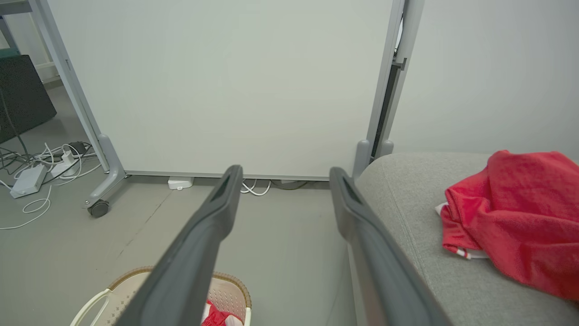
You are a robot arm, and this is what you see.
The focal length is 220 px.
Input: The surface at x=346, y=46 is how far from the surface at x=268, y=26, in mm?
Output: 219 mm.
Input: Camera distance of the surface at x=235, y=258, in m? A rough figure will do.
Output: 0.65 m.
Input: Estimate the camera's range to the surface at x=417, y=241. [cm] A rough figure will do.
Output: 29 cm.
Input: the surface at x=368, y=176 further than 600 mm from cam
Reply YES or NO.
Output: NO.
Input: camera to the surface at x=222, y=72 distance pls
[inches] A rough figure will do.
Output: 26 in.
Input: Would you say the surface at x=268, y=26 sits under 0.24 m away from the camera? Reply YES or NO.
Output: NO.
